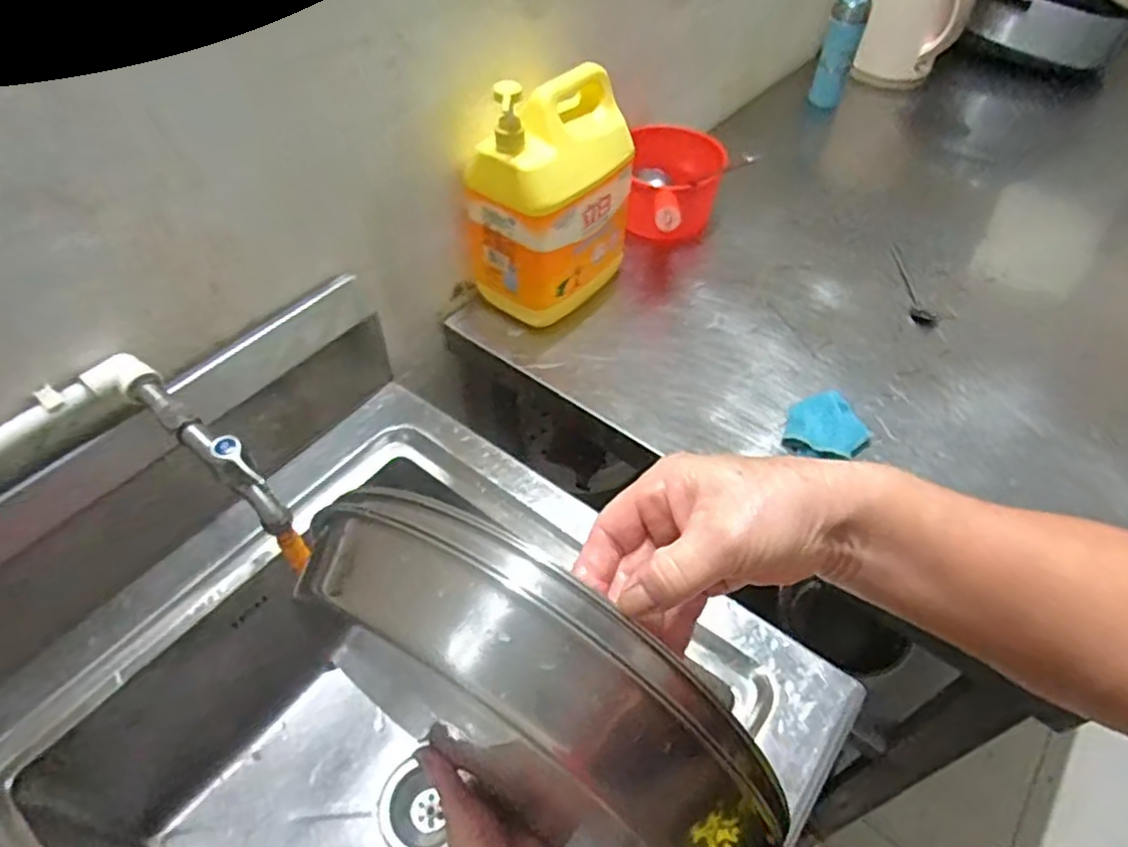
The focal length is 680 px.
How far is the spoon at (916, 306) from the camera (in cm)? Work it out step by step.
Edge pixels: (891, 248), (936, 326)
Real span across the view ≈ 12.7 cm
Apparent span = √((936 − 891)² + (326 − 248)²) = 90 px
Distance from the camera = focal length × real span ÷ apparent span = 680 × 12.7 ÷ 90 = 96.0 cm
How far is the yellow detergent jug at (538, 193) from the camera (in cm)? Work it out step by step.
Edge pixels: (551, 79), (551, 326)
Real span across the view ≈ 31.1 cm
Apparent span = 326 − 79 = 247 px
Distance from the camera = focal length × real span ÷ apparent span = 680 × 31.1 ÷ 247 = 85.6 cm
